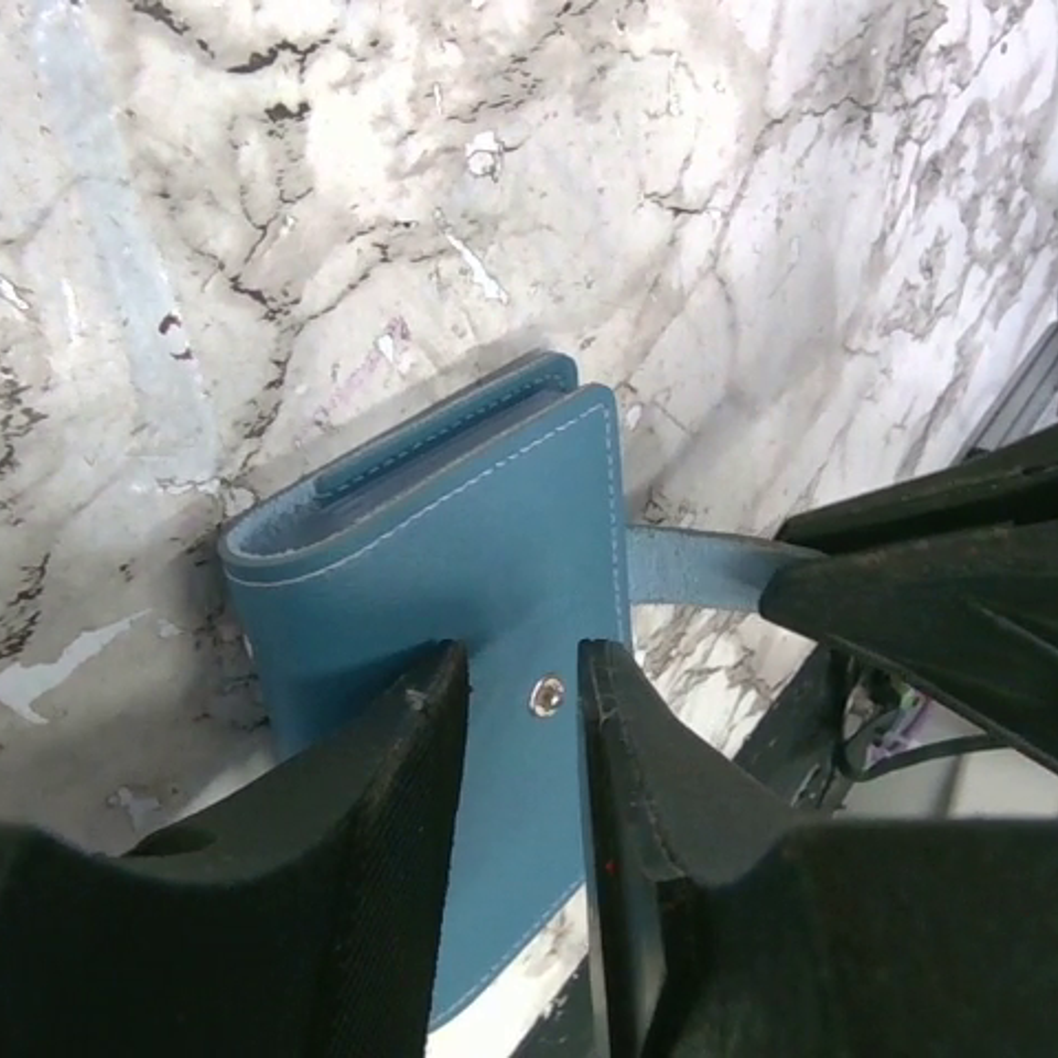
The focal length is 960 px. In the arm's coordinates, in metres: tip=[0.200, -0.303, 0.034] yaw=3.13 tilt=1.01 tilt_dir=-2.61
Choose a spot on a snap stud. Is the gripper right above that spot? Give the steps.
Snap stud: pixel (549, 697)
Going straight down, the gripper lands at: (398, 613)
Gap right in the picture ~ 0.016 m
Gap up in the picture ~ -0.018 m
Picture right, in the arm's axes = (cos(yaw), sin(yaw)) = (cos(3.13), sin(3.13)) = (-1.000, 0.012)
Picture up, in the arm's axes = (-sin(yaw), cos(yaw)) = (-0.012, -1.000)
Move = gap right * picture right + gap up * picture up = 0.016 * (-1.000, 0.012) + (-0.018) * (-0.012, -1.000) = (-0.016, 0.018) m
Goal = tip + move = (0.200, -0.303) + (-0.016, 0.018) = (0.184, -0.285) m
Length of the move = sqrt((-0.016)**2 + 0.018**2) = 0.024 m
Lined up (within 0.02 m)? 0.024 >= 0.02, so no
